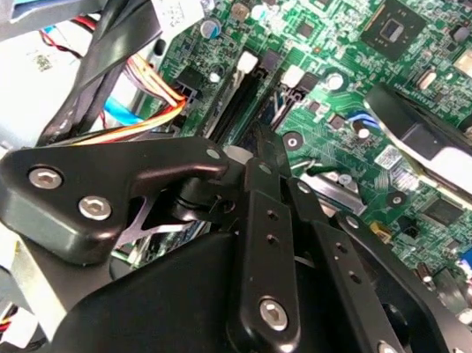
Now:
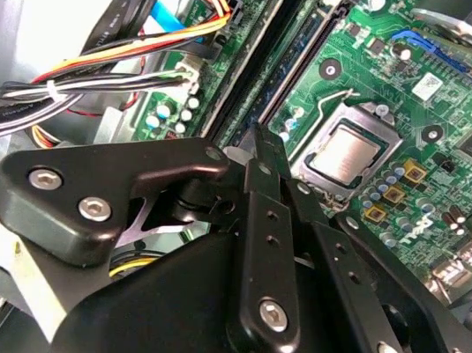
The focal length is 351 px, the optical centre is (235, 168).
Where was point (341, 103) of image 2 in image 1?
[304, 173]
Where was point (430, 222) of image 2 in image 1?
hidden
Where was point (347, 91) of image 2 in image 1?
[309, 161]
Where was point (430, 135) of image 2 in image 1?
[394, 200]
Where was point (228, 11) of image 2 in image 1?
[182, 100]
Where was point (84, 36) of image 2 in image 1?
[51, 103]
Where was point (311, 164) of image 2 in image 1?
hidden
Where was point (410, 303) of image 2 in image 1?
on the gripper
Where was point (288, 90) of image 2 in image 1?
hidden
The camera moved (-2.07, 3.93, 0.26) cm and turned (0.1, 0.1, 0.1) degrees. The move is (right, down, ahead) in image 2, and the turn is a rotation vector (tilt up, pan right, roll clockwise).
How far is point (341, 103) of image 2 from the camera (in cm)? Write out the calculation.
Same point in image 1: (304, 173)
Lens distortion: small
Without the rotation = (304, 173) rotated by (-0.1, -0.1, -0.1) degrees = (303, 173)
Shift in y = 173 − 103 = 70 px
Pixels from centre = 173 − 168 = 5 px
Depth = (focal length × move down − pixels from centre × move ahead) / shift = (351 × 3.93 − 5 × 0.26) / 70 = (1379.43 − 1.3) / 70 = 1378.13 / 70 = 19.7 cm
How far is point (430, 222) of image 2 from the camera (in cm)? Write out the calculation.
Same point in image 1: hidden, so can't triangulate
Depth ≈ 24.0 cm
